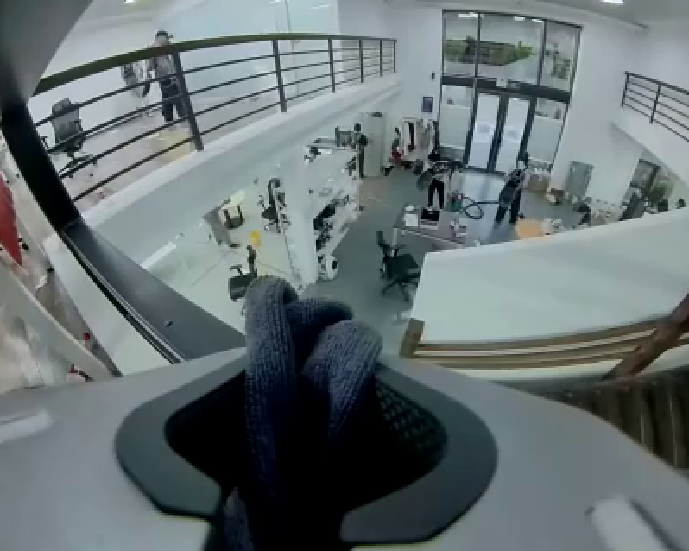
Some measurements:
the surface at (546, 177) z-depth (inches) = 221.3
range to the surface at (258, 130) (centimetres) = 201.5
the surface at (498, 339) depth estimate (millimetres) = 2103
